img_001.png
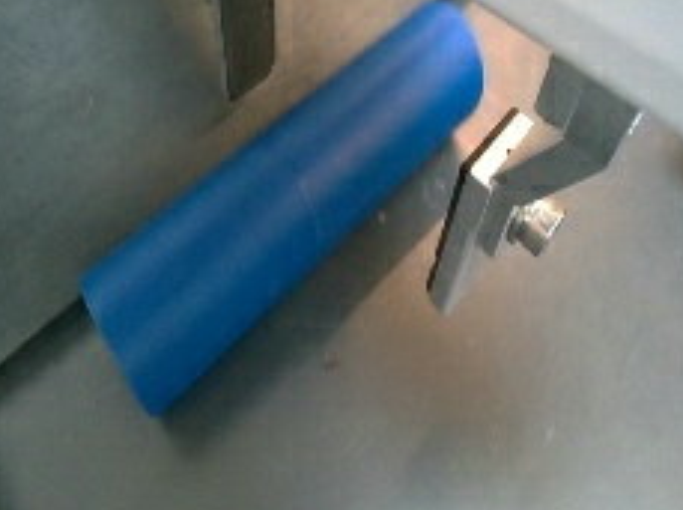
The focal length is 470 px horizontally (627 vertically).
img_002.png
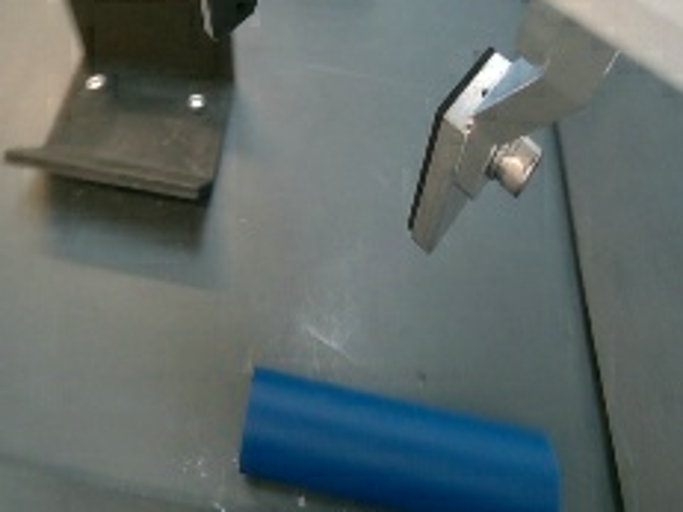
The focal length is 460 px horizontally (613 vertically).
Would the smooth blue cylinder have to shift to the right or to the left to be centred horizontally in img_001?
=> right
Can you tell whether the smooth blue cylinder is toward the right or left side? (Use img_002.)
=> right
